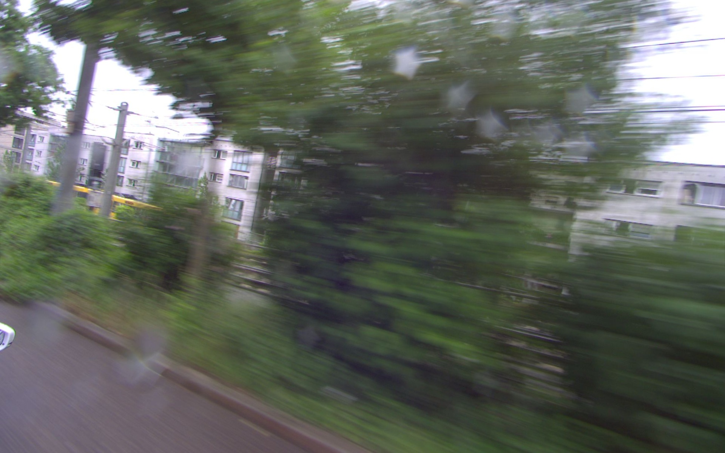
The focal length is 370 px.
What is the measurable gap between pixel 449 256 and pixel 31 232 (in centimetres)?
733

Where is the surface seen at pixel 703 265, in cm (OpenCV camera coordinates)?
(205, 17, 225)

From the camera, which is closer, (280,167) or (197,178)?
(280,167)

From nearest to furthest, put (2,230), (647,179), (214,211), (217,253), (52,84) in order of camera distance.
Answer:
1. (647,179)
2. (217,253)
3. (214,211)
4. (2,230)
5. (52,84)

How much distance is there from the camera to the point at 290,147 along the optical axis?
397 centimetres

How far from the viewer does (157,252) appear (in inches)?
205

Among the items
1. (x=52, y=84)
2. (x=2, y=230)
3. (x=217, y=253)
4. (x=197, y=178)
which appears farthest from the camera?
(x=197, y=178)

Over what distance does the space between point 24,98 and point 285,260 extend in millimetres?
10591

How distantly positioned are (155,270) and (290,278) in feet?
7.97

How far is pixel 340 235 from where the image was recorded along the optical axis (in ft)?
10.7

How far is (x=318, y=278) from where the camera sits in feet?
10.8

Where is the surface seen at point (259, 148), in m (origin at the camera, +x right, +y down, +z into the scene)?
(-0.99, -0.80, 3.51)

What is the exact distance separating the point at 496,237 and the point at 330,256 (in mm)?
1348

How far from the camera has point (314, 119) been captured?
3.07m

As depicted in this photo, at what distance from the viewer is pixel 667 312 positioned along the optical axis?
206cm

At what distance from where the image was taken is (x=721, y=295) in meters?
2.19

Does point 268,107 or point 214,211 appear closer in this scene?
point 268,107

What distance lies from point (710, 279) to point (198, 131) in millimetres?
5338

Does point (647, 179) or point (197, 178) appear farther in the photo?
point (197, 178)

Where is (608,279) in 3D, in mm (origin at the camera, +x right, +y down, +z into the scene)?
(1988, 335, 3026)

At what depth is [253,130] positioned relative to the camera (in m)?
3.37

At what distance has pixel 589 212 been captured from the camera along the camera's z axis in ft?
11.6

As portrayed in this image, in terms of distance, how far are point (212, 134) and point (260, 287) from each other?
5.47 m
